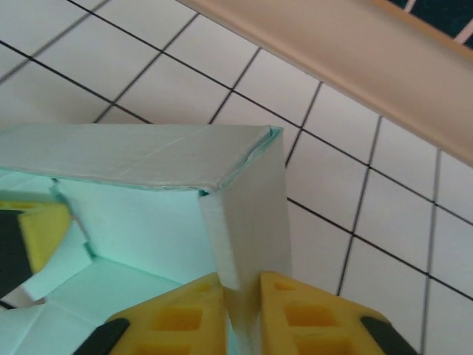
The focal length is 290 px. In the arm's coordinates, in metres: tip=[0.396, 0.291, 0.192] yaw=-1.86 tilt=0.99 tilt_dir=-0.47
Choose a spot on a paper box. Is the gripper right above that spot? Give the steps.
Paper box: pixel (160, 240)
Spot straight below the gripper: (242, 288)
Offset right in the image ≈ -0.027 m
Offset up in the image ≈ 0.036 m
Image right, in the arm's axes = (cos(yaw), sin(yaw)) = (cos(-1.86), sin(-1.86)) = (-0.285, -0.958)
Image up, in the arm's axes = (-sin(yaw), cos(yaw)) = (0.958, -0.285)
Move = offset right × image right + offset up × image up = -0.027 × (-0.285, -0.958) + 0.036 × (0.958, -0.285) = (0.042, 0.016) m
Goal = tip + move = (0.396, 0.291) + (0.042, 0.016) = (0.438, 0.307) m
Distance to move = √(0.042² + 0.016²) = 0.045 m
Lined up (within 0.02 m)? 0.045 ≥ 0.02, so no
